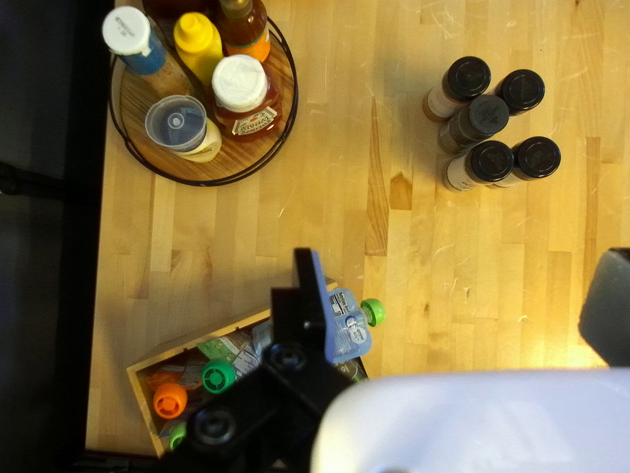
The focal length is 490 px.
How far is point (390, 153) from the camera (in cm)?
63.1
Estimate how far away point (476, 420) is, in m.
0.07
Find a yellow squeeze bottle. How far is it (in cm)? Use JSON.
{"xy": [197, 38], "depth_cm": 48.2}
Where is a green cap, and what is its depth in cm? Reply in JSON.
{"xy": [219, 372], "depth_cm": 48.1}
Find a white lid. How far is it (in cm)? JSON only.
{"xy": [240, 76], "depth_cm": 46.9}
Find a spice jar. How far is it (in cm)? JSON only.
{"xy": [481, 165], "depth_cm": 51.7}
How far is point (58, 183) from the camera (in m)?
0.84
